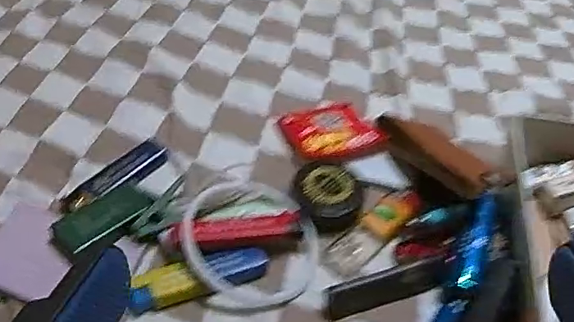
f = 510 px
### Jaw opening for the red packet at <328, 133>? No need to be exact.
0.07 m

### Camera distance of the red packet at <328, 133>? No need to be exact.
0.37 m

